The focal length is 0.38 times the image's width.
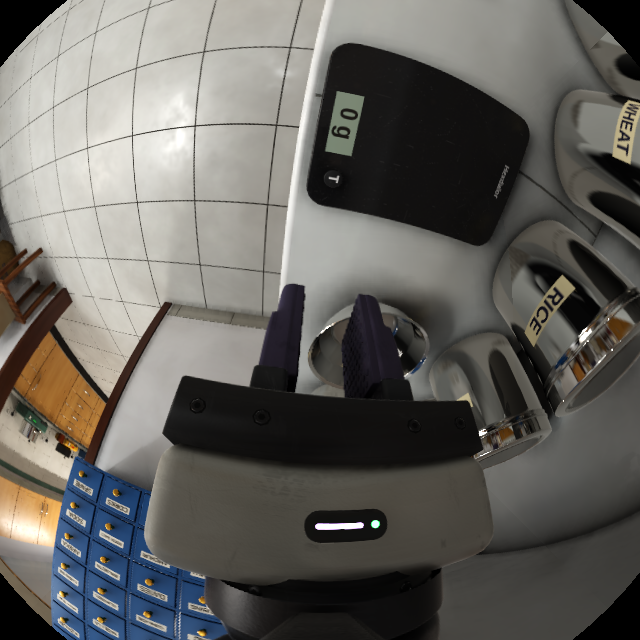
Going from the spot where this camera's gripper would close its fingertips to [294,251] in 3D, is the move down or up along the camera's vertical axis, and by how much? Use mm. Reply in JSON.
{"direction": "up", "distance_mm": 78}

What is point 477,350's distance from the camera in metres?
0.340

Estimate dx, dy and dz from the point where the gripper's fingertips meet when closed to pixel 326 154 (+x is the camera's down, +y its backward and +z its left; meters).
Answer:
(-0.148, -0.056, -0.003)

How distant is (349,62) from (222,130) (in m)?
0.862

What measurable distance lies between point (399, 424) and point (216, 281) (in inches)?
49.97

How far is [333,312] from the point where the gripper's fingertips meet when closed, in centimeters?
20.8

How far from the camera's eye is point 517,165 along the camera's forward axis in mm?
166

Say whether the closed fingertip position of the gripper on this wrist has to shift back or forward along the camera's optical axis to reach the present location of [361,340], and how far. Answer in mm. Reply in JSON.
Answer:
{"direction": "back", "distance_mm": 30}

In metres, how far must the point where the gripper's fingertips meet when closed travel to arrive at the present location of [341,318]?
0.145

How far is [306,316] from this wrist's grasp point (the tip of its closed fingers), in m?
0.214

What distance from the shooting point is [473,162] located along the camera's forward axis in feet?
0.578

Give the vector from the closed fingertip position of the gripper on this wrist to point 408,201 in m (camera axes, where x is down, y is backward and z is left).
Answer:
(-0.116, -0.083, -0.085)

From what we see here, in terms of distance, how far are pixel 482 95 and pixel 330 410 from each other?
11.37 inches

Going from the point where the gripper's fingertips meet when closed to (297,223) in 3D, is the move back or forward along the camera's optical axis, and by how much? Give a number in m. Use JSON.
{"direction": "forward", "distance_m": 0.121}

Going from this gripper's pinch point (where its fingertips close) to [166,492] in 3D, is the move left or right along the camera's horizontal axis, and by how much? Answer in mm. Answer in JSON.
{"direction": "left", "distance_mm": 38}

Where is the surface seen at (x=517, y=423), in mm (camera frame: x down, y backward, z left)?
(138, -233, -264)

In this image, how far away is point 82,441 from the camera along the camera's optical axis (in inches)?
67.14

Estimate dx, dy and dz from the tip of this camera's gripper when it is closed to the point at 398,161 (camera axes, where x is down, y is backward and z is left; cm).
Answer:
(-14.6, -5.6, -7.0)

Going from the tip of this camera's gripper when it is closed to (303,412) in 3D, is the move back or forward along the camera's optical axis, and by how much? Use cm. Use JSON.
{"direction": "back", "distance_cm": 6.9}

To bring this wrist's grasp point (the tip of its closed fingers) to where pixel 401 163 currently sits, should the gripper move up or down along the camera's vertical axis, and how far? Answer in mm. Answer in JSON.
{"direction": "up", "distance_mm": 144}
